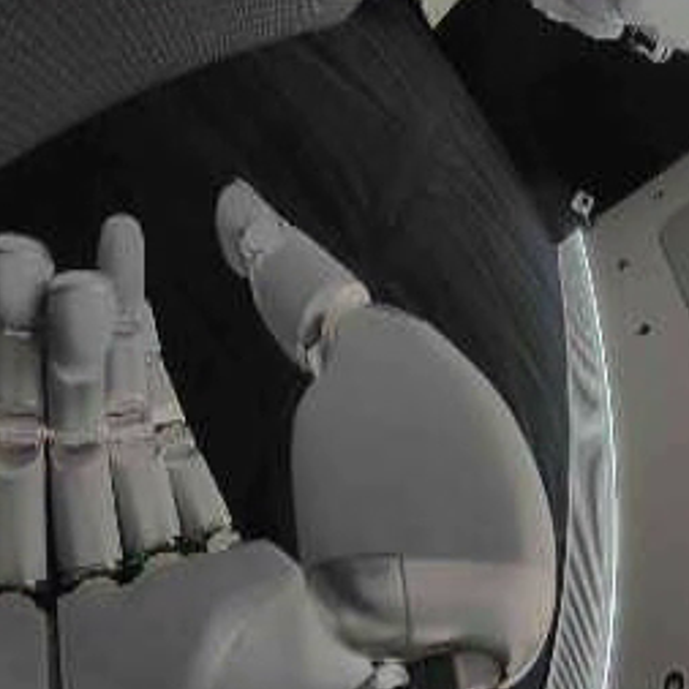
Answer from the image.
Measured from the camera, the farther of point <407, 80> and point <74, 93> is point <407, 80>.
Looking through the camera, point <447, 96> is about 1.7 metres away.
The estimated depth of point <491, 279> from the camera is 1.6 metres.
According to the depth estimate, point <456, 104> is 1.7 metres from the camera.
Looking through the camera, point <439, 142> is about 1.5 metres away.
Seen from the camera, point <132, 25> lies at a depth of 0.2 metres.
